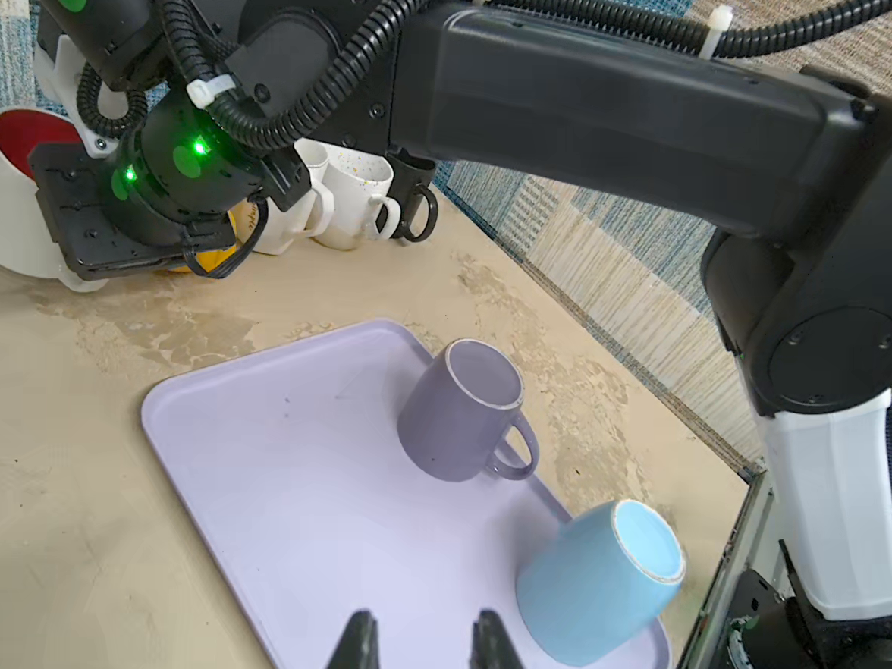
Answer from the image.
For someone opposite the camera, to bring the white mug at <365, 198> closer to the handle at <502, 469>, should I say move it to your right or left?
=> Left
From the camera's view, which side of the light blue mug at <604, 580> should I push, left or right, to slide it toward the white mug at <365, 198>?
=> Right
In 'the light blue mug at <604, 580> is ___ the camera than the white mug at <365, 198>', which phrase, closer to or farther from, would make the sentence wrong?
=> Farther from
